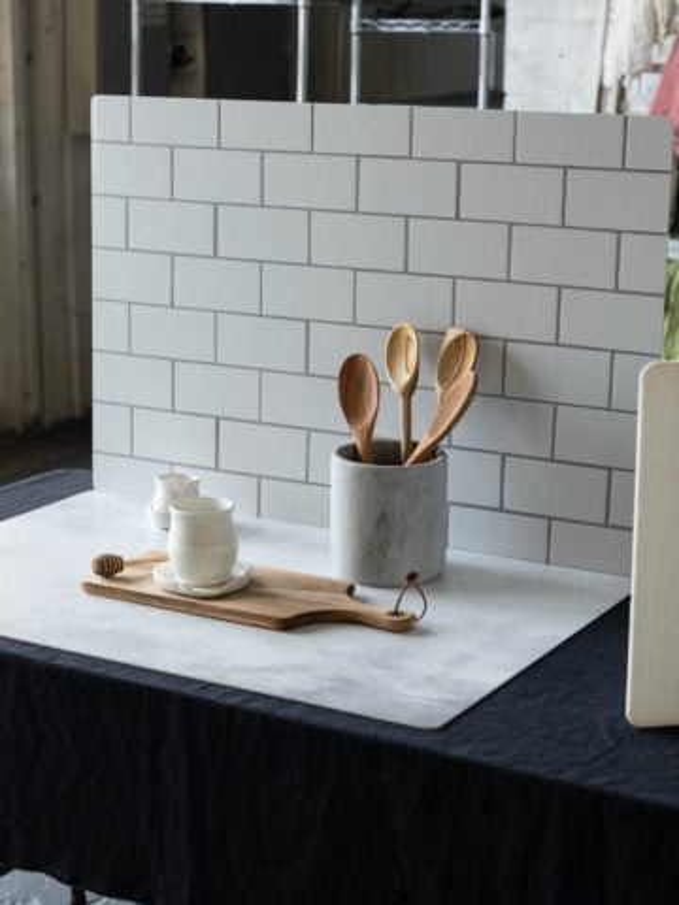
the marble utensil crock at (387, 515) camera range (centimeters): 278.4
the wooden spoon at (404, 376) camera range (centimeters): 292.0
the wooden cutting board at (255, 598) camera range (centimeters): 271.7
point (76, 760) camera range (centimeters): 255.4
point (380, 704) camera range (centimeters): 245.1
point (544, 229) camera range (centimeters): 285.3
